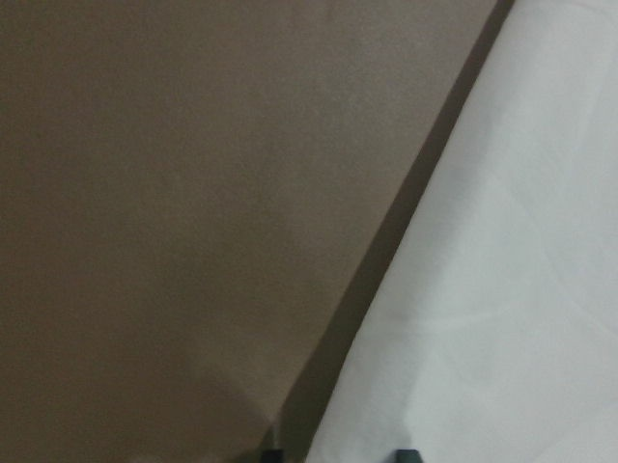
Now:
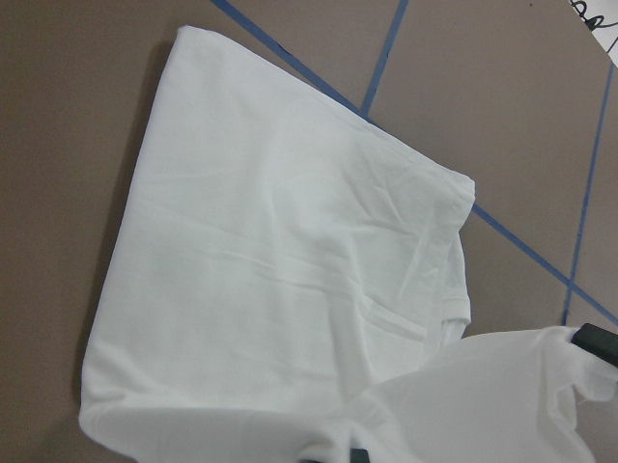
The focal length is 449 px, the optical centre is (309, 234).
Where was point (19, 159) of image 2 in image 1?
out of view
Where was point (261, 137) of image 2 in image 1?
out of view
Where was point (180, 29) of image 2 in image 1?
out of view
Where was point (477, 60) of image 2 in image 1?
out of view
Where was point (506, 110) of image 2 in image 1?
out of view
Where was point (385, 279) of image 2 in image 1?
out of view
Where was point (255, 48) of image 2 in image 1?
out of view
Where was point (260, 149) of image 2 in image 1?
out of view
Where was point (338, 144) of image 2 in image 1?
out of view
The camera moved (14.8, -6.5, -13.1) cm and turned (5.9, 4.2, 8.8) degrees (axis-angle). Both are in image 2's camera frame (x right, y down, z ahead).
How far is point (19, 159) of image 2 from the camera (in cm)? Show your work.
In image 1: out of view, so can't triangulate
Depth by eye ≈ 28.0 cm
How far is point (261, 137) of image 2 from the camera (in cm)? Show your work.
In image 1: out of view, so can't triangulate
Depth by eye ≈ 37.2 cm
